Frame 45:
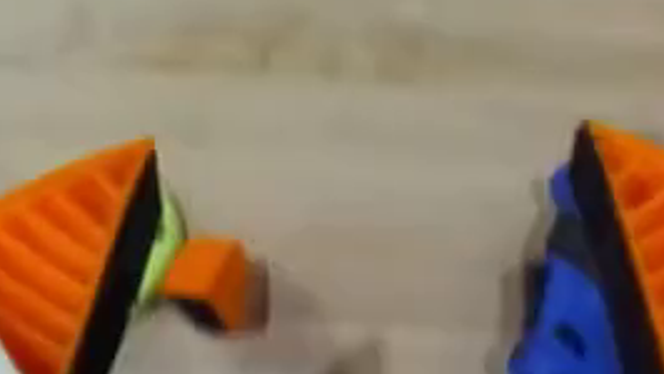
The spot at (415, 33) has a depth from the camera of 0.52 m.
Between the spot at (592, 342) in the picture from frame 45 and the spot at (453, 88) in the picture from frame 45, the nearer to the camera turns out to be the spot at (592, 342) in the picture from frame 45.
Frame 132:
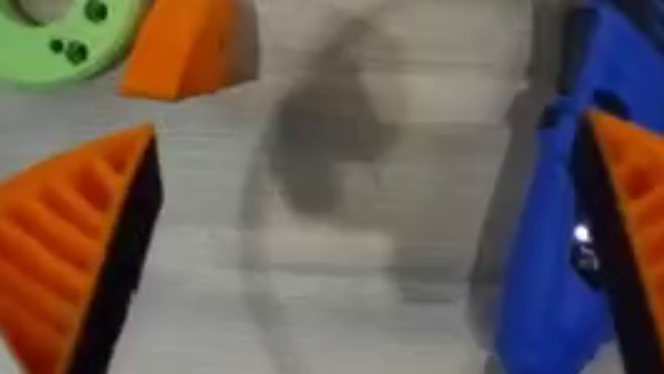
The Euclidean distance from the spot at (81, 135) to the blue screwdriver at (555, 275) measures 0.21 m.
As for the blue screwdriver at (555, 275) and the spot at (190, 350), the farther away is the spot at (190, 350).
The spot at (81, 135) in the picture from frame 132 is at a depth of 0.40 m.
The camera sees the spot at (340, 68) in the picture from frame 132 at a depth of 0.39 m.
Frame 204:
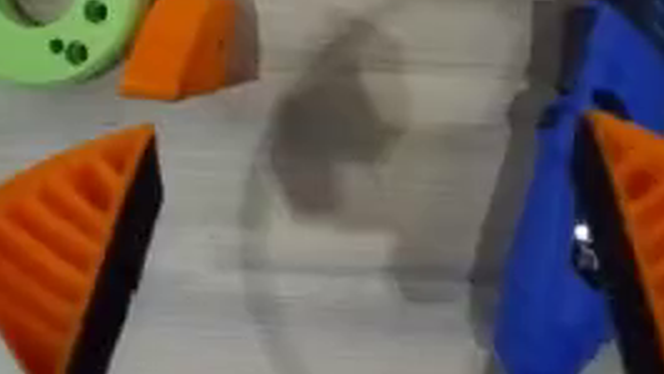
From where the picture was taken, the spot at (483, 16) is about 0.38 m away.
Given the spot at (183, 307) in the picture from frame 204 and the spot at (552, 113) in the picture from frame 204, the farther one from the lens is the spot at (183, 307) in the picture from frame 204.
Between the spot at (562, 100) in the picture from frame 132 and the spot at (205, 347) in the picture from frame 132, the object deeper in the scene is the spot at (205, 347) in the picture from frame 132.
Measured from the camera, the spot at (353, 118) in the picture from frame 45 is 0.50 m away.
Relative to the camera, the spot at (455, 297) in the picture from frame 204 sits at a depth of 0.40 m.
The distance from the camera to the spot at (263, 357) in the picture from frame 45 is 0.46 m.
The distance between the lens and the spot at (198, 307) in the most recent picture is 0.41 m.
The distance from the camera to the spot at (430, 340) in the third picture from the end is 0.45 m.
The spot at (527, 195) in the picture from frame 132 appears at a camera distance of 0.36 m.
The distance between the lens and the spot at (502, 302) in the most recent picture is 0.36 m.
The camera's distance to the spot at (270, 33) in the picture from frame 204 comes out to 0.39 m.
